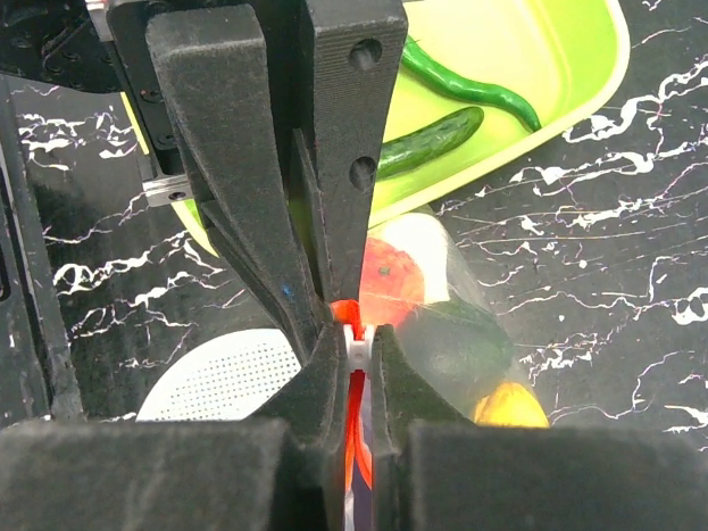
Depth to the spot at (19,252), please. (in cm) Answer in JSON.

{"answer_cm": 45.8}

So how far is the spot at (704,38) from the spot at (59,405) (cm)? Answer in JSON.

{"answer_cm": 64.7}

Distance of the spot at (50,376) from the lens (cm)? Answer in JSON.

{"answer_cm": 43.8}

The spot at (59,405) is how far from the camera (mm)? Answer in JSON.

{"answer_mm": 433}

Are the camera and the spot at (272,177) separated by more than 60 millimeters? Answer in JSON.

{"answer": true}

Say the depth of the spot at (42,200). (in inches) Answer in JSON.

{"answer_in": 18.0}

